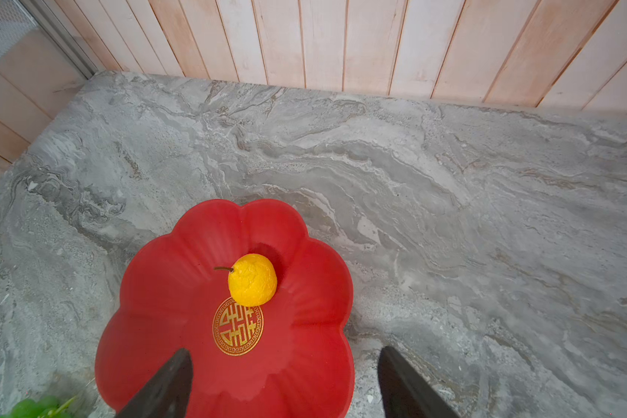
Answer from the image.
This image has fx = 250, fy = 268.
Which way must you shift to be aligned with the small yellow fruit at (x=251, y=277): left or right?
Left
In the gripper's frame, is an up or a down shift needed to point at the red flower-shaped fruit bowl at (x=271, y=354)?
Down
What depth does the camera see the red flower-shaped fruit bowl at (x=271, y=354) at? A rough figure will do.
26 centimetres
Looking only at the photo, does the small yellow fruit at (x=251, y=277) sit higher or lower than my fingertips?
Higher
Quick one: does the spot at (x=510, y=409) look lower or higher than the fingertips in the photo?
Lower
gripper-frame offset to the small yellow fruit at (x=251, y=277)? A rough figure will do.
Left 3 centimetres, down 7 centimetres, forward 14 centimetres
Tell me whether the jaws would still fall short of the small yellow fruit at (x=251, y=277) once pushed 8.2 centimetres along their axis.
Yes
